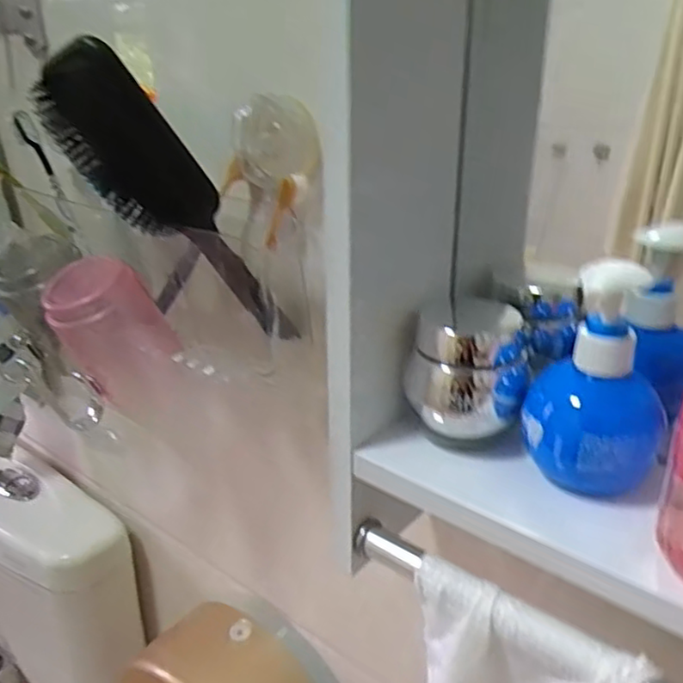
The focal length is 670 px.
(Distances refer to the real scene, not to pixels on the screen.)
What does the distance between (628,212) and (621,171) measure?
0.224 metres

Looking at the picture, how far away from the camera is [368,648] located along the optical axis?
0.708m

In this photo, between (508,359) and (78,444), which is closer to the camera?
(508,359)

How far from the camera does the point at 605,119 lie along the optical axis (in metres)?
1.892

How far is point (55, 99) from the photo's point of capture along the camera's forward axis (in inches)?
16.35

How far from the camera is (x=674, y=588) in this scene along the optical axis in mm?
287

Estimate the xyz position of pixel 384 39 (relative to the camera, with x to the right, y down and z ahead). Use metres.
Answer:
(0.020, -0.142, 0.316)

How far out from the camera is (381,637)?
0.700 metres

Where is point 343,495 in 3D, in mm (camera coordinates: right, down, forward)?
(1, 92, 401)

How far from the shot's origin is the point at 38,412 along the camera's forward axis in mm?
890

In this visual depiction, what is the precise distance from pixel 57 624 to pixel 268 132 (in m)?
1.261

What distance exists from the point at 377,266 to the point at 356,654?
0.520 metres

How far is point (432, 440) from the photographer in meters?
0.399

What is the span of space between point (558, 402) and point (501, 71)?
202mm

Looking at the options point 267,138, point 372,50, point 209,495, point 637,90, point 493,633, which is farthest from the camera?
point 637,90

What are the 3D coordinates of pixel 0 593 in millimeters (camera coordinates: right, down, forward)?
(-670, 495, 1315)

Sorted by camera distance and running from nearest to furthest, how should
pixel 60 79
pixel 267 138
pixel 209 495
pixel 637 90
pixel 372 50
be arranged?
1. pixel 372 50
2. pixel 60 79
3. pixel 267 138
4. pixel 209 495
5. pixel 637 90

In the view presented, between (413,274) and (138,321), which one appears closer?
(413,274)

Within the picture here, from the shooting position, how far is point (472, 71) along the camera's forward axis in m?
0.378

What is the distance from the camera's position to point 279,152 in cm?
48.6

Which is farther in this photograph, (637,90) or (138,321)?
(637,90)

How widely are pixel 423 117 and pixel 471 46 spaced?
0.054 metres

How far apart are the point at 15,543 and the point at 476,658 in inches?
41.93
